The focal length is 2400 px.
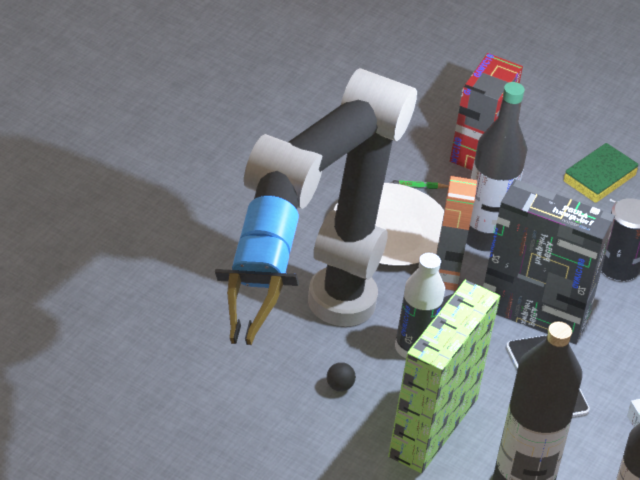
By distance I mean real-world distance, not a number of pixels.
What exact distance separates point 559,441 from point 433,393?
18.6cm

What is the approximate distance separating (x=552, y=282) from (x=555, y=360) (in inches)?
14.47

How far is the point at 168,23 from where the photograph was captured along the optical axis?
4.067 m

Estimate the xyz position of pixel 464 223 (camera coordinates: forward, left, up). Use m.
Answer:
(3.571, -0.215, 0.025)

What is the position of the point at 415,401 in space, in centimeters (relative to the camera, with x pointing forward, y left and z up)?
(331.1, -13.2, -22.3)

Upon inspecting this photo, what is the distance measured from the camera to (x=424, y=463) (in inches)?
133.07

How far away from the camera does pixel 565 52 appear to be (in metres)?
4.119

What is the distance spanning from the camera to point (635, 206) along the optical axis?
366.6 cm

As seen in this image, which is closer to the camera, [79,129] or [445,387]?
[445,387]

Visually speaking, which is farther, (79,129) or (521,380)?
(79,129)

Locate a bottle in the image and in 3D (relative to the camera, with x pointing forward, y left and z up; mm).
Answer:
(419, 302), at (3470, -144, -90)

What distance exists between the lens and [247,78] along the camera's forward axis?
156.83 inches

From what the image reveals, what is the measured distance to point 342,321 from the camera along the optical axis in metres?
3.577

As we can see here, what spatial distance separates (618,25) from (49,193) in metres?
1.089

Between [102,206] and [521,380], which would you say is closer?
[521,380]

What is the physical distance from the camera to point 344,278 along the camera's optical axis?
3546mm

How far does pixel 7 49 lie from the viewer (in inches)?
156.51

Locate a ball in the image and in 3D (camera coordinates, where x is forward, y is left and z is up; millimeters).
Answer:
(341, 377), at (3463, -31, -199)

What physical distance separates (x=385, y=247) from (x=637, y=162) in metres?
0.490
